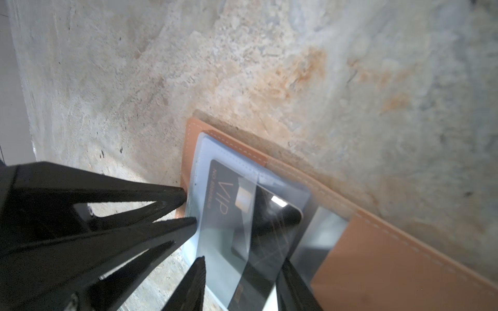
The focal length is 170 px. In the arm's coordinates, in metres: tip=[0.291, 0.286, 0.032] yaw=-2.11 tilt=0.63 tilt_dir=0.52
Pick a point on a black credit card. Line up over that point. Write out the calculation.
Black credit card: at (223, 212)
Going straight down, the gripper lands at: (254, 250)
Offset right in the picture ~ -0.024 m
Offset up in the picture ~ 0.017 m
Picture right, in the arm's axes = (cos(yaw), sin(yaw)) = (cos(-2.11), sin(-2.11)) = (-0.513, -0.858)
Picture up, in the arm's axes = (-sin(yaw), cos(yaw)) = (0.858, -0.513)
Move = offset right * picture right + offset up * picture up = -0.024 * (-0.513, -0.858) + 0.017 * (0.858, -0.513) = (0.027, 0.012) m
Goal = tip + move = (0.291, 0.286) + (0.027, 0.012) = (0.318, 0.298) m
Length of the move = sqrt(0.027**2 + 0.012**2) = 0.030 m
Lined up to begin with (within 0.02 m)? 0.030 >= 0.02, so no
